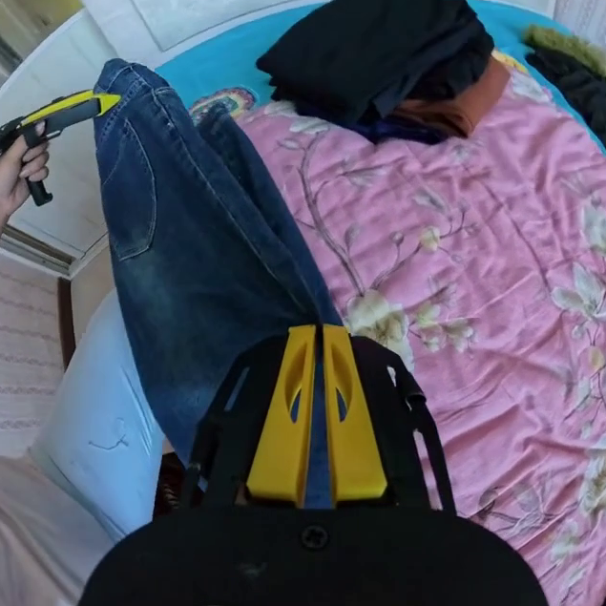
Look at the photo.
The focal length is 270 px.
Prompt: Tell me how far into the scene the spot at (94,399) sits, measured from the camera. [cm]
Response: approx. 33.3 cm

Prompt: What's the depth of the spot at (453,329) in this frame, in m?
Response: approx. 0.287 m

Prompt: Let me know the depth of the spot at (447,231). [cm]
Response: approx. 32.1 cm

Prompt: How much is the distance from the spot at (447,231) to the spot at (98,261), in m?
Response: approx. 1.940 m

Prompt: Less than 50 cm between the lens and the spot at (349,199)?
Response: yes

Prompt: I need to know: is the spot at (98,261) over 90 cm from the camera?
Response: yes

